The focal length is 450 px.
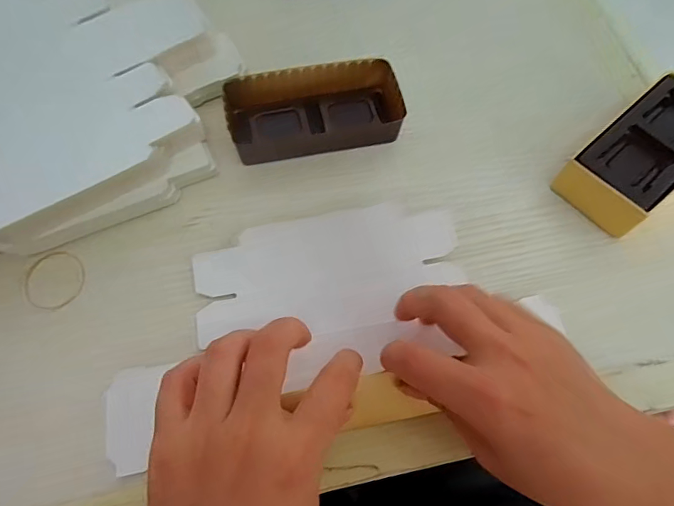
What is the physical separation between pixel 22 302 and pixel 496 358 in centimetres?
25.8

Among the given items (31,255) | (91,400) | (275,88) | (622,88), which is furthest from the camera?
(622,88)

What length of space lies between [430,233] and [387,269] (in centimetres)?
3.4

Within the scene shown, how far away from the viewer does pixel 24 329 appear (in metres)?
0.251

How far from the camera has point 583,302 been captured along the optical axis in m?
0.270

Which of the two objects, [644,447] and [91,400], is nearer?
[644,447]

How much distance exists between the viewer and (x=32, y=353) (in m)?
0.246

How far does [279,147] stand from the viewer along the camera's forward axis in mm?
304

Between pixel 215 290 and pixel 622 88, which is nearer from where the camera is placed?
pixel 215 290

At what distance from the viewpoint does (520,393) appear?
180mm

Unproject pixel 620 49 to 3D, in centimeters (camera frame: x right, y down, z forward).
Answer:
(22.4, -16.1, 35.2)

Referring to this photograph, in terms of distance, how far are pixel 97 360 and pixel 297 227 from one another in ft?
0.438

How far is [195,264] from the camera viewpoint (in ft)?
0.875

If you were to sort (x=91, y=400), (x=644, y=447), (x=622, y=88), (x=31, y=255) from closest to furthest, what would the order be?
1. (x=644, y=447)
2. (x=91, y=400)
3. (x=31, y=255)
4. (x=622, y=88)

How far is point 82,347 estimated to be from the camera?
24.9 centimetres

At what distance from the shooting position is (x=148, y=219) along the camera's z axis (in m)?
0.282

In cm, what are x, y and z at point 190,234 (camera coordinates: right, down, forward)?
(-9.1, -1.1, 27.9)

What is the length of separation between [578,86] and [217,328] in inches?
12.75

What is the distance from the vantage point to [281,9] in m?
0.373

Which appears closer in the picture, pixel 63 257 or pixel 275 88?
pixel 63 257

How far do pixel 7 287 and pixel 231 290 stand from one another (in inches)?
5.02

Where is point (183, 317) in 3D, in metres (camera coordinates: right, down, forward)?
(-0.088, 0.037, 0.256)

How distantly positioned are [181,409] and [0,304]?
152mm
